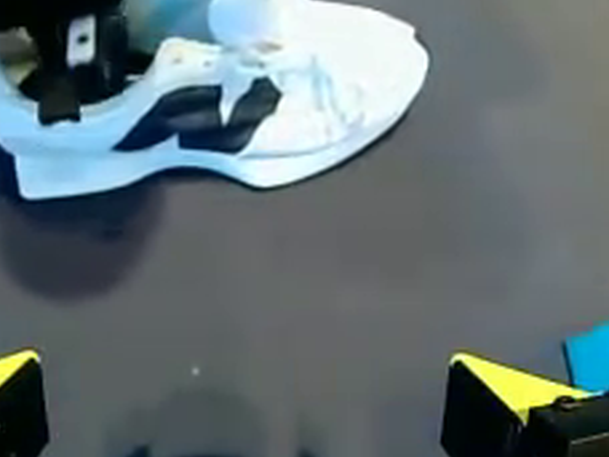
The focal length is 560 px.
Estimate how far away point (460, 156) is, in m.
0.385
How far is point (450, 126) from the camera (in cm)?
39.5
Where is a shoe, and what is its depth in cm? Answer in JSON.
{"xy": [271, 84], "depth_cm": 32.1}
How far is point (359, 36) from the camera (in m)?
0.350
